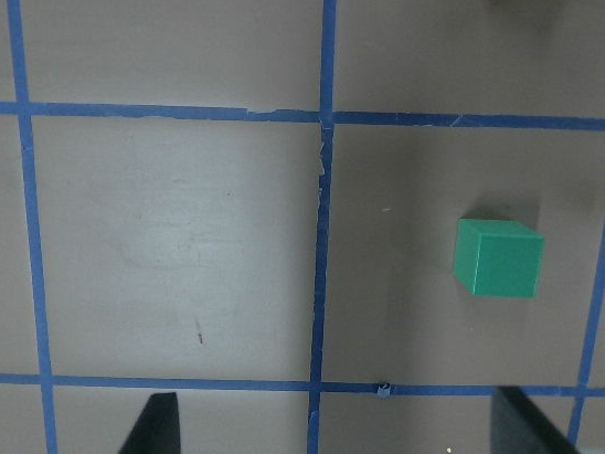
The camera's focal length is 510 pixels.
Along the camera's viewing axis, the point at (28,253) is 425mm out.
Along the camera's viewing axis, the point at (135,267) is 430mm out.
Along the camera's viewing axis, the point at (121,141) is 404mm out.
